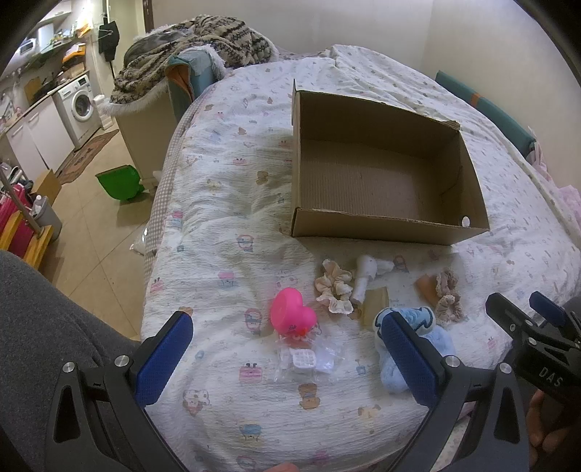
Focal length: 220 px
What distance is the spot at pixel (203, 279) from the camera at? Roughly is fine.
~244 millimeters.

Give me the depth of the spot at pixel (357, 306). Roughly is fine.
~240 millimeters.

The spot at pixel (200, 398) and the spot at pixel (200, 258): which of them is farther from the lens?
The spot at pixel (200, 258).

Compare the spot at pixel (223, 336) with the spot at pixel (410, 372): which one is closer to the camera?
The spot at pixel (410, 372).

